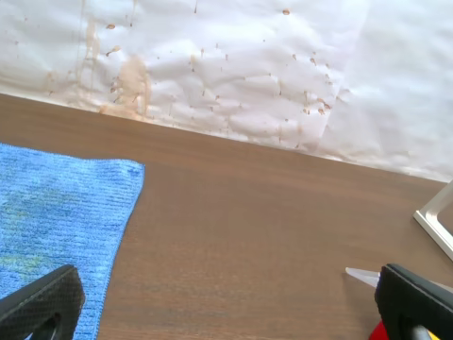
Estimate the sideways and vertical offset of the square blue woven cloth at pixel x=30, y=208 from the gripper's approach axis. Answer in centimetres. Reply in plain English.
Go 22.6 centimeters left and 11.3 centimeters down.
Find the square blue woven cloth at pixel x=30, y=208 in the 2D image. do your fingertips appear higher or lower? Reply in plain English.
In the 2D image, the fingertips appear lower than the square blue woven cloth at pixel x=30, y=208.
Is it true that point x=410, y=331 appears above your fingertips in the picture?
No.
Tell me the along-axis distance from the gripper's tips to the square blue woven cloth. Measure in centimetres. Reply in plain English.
Approx. 19.9 centimeters.
